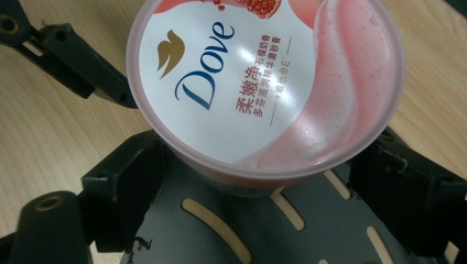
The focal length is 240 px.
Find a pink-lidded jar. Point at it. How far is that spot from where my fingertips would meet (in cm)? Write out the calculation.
Where the fingertips would meet: at (252, 145), depth ≈ 11.2 cm
Pink-lidded jar: at (267, 77), depth ≈ 8.4 cm
Ahead = object depth − fingertip depth = 8.4 − 11.2 = -2.8 cm
Right of the fingertips ≈ 0.3 cm
Down from the fingertips ≈ -2.6 cm
Straight-line distance = √(ahead² + right² + down²) = √((-2.8)² + 0.3² + (-2.6)²) = 3.8 cm
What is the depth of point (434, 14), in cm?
23.7
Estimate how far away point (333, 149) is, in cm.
7.7
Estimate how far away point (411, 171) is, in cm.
6.6
